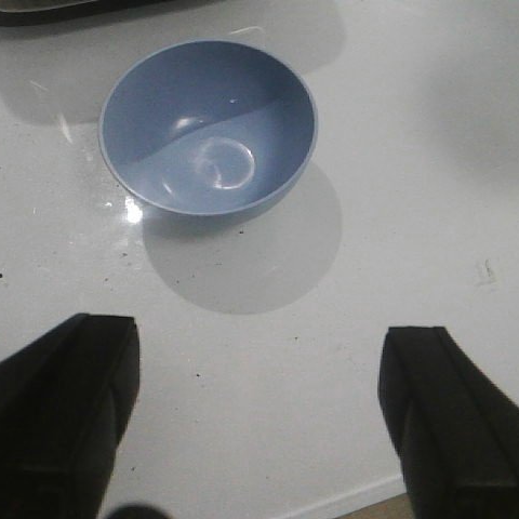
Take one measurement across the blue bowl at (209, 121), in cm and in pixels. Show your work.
Actual size: about 13.2 cm
Edges: (100, 128), (316, 128)
Size in the image = 316 - 100 = 216 px
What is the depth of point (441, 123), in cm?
39.6
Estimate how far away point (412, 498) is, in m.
0.092
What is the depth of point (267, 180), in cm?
36.2
